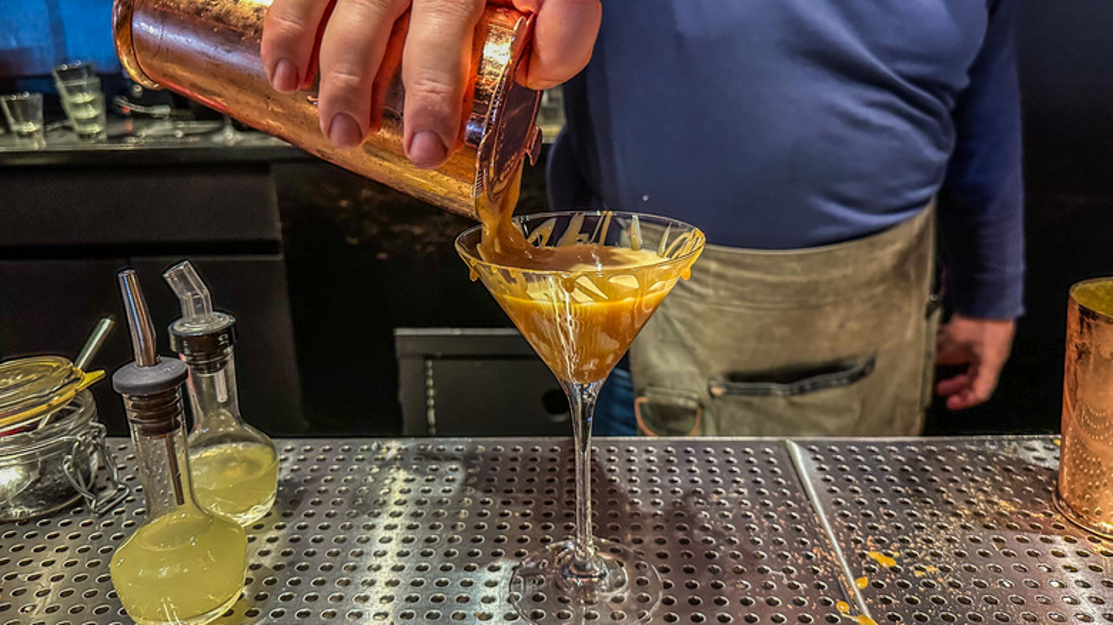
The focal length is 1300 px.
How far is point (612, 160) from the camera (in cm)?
98.1
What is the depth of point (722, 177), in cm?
93.6
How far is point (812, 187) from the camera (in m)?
0.94
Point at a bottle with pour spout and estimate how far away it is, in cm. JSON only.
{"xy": [217, 410], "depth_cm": 69.5}
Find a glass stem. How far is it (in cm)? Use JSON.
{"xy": [582, 467], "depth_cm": 65.7}
